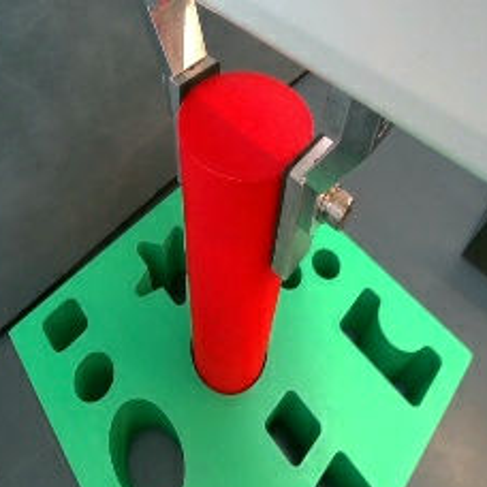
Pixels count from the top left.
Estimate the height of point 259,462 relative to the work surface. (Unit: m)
Point 259,462 is 0.049 metres above the work surface.
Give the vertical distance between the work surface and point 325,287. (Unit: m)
Measured up from the work surface, point 325,287 is at 0.050 metres.
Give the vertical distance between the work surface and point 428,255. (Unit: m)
Point 428,255 is 0.000 metres above the work surface.
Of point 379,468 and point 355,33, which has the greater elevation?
The one that's higher is point 355,33.
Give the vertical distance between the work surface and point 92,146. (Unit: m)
Point 92,146 is 0.054 metres above the work surface.
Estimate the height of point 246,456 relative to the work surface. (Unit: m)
Measured up from the work surface, point 246,456 is at 0.049 metres.
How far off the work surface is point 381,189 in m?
Relative to the work surface, the height of point 381,189 is 0.000 metres.
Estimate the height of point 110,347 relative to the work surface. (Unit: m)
Point 110,347 is 0.049 metres above the work surface.
